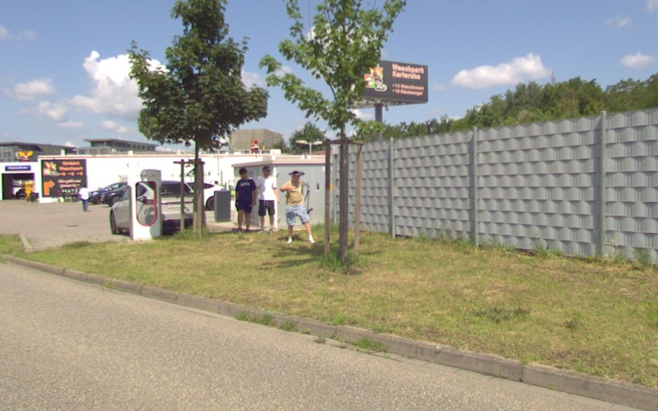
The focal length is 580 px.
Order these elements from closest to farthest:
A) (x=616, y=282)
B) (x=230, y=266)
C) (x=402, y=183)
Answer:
(x=616, y=282) < (x=230, y=266) < (x=402, y=183)

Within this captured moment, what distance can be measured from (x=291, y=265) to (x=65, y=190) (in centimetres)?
5358

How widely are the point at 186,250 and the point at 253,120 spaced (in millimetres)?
3073

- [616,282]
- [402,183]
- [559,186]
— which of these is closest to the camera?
[616,282]

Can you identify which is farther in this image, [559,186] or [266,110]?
[266,110]

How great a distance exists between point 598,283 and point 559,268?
116cm

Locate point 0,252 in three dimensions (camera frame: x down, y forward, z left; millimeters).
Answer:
(1099, 14381, 8003)

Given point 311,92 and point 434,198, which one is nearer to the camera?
point 311,92

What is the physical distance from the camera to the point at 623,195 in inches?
307

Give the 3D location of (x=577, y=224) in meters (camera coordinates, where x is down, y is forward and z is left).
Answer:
(0.27, 8.43, -3.69)

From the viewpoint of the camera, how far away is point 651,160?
24.4 ft

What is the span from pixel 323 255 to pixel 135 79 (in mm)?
5864

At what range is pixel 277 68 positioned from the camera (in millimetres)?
7521

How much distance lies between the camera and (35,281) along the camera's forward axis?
1022 centimetres

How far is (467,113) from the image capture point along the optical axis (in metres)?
73.1

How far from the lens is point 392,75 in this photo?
727 inches

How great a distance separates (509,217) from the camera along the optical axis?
9578 millimetres

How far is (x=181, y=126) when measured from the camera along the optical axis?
12.3m

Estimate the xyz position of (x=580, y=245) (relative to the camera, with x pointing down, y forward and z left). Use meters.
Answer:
(0.56, 8.37, -3.71)

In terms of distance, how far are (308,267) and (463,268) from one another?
2.47 m

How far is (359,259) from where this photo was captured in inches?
354

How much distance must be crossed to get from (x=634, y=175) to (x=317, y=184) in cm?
987
